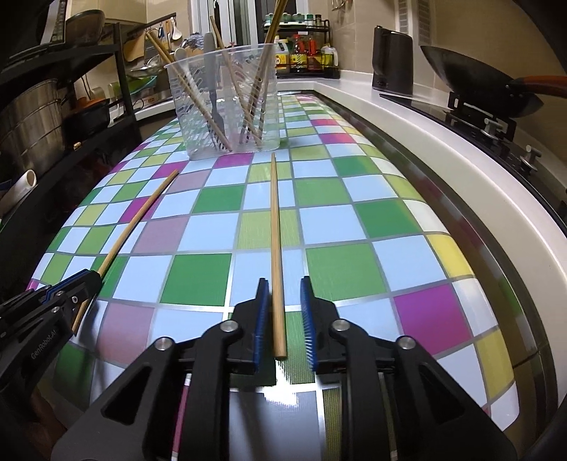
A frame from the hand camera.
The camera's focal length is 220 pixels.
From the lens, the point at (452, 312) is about 10.2 centimetres away.
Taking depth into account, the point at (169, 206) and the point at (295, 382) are 20.2 centimetres apart.
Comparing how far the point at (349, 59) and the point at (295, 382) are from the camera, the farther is the point at (349, 59).
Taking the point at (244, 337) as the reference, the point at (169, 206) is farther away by 13.6 centimetres.
